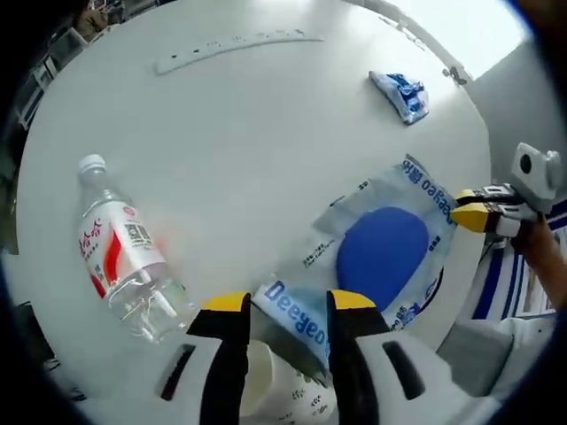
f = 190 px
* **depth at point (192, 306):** 117 mm
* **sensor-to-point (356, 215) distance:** 150 mm
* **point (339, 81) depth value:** 210 mm
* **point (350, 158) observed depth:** 180 mm
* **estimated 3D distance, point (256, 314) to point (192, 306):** 51 mm
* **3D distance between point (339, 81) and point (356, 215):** 195 mm
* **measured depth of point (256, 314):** 128 mm
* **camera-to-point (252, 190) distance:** 148 mm
